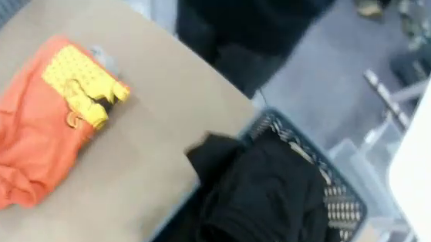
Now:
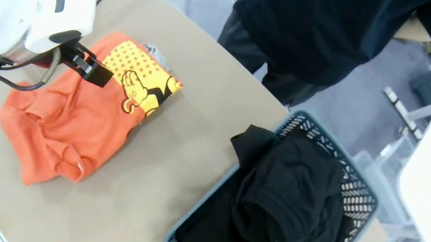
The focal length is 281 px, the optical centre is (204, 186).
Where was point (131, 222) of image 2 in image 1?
out of view
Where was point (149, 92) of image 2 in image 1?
[93, 102]
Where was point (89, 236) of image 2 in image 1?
out of view
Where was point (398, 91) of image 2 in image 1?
[379, 73]
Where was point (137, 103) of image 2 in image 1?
[81, 115]
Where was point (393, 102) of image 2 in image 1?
[374, 86]
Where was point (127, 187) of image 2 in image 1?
[84, 210]
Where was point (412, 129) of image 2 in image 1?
[397, 114]
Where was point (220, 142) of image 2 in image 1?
[183, 150]
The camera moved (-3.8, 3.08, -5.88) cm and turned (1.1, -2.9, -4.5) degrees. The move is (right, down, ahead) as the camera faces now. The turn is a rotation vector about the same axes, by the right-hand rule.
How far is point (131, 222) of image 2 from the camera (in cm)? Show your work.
Match in image 1: out of view, so can't triangulate
Depth by eye ≈ 49.4 cm
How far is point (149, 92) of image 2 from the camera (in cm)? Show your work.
Match in image 1: (93, 102)
Lens distortion: too large to triangulate
Depth by eye ≈ 44.4 cm
